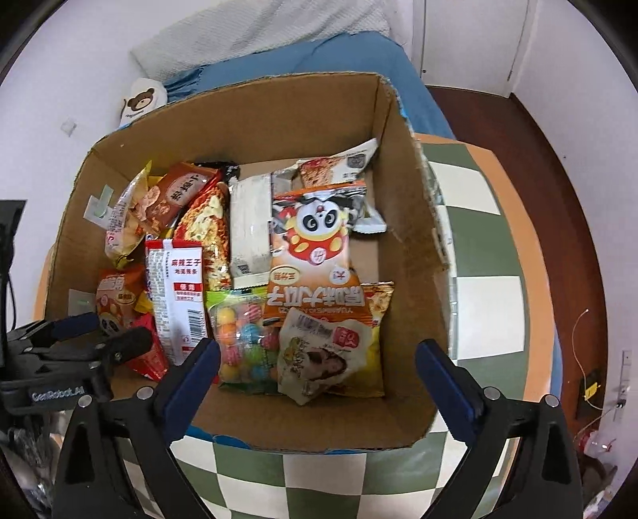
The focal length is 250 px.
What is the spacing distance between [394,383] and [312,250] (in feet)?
0.371

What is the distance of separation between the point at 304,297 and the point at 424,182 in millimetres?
110

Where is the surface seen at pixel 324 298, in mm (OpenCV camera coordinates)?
(6, 19, 169)

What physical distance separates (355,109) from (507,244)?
20.5 cm

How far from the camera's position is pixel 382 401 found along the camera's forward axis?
0.159 metres

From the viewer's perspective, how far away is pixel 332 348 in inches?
6.02

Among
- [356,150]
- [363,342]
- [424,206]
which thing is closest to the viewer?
[424,206]

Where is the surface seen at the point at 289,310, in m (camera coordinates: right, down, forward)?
(-0.020, 0.029, 0.180)

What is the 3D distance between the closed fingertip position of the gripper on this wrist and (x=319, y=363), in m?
0.031

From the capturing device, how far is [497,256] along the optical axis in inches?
7.86

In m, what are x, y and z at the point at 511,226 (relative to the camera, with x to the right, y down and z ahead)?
(0.221, -0.050, 0.210)

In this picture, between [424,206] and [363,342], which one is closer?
[424,206]

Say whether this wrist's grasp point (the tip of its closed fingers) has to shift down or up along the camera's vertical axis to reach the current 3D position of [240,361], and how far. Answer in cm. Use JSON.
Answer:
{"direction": "down", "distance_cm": 3.6}

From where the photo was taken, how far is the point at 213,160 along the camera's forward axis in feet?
0.792

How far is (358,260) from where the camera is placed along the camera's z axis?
0.218 m

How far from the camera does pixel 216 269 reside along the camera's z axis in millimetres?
204

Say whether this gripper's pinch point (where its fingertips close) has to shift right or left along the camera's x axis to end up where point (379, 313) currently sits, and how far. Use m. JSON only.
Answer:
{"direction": "right", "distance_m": 0.046}

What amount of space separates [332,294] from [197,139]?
20.6cm

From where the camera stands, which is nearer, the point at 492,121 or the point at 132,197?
the point at 132,197

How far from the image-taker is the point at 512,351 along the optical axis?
0.564 ft

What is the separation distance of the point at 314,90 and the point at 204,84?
50.01 inches

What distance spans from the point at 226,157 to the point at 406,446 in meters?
0.293

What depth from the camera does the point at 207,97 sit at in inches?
6.27

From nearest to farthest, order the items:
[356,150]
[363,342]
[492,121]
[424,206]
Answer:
[424,206]
[363,342]
[356,150]
[492,121]

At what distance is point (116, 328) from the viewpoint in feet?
0.625

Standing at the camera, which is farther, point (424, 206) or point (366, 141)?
point (366, 141)

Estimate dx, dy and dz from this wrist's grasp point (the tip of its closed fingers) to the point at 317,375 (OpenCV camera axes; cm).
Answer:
(0.0, 3.2, 2.1)
